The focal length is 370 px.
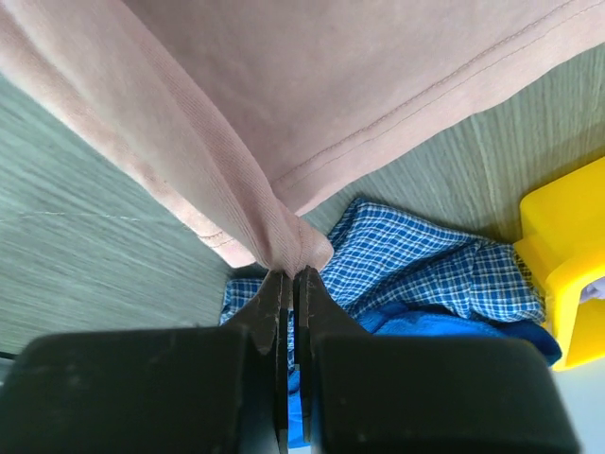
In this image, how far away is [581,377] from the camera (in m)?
0.343

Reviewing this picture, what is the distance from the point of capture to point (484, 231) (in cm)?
24.0

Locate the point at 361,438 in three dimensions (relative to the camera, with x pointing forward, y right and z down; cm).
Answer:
(2.9, 0.5, 1.7)

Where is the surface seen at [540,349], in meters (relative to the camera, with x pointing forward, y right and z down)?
(0.245, 0.158, 0.082)

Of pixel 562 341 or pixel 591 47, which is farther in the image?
pixel 562 341

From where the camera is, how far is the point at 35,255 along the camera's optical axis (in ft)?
0.540

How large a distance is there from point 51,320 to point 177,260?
8.5 centimetres

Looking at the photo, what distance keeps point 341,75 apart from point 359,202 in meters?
0.068

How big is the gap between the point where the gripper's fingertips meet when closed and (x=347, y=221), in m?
0.054

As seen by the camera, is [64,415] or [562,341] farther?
[562,341]

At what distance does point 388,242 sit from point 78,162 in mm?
153

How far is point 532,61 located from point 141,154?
154 millimetres

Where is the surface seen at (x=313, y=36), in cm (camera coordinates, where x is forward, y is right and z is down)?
(11.9, 0.3, -6.1)

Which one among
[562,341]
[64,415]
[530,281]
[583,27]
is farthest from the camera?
[562,341]

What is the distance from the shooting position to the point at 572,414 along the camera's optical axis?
0.333m

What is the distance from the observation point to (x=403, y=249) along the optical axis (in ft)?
0.698

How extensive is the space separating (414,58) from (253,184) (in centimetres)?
7.4

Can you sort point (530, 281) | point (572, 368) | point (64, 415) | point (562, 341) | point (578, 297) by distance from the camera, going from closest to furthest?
1. point (64, 415)
2. point (578, 297)
3. point (530, 281)
4. point (562, 341)
5. point (572, 368)

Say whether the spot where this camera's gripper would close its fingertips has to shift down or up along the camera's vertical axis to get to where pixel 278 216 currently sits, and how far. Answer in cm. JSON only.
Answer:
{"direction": "up", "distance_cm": 2.2}

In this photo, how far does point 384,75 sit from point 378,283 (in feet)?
0.451

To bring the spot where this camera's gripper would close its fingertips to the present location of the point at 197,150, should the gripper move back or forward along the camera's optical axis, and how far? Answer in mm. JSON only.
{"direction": "back", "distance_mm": 21}

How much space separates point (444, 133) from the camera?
0.546 feet

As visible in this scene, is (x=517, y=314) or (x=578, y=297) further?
(x=517, y=314)

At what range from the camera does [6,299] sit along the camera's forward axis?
183 millimetres

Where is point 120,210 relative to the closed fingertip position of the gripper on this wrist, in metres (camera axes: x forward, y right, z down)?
(0.007, -0.075, -0.025)

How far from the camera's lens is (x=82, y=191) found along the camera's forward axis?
0.474 feet

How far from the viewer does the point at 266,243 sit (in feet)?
0.449
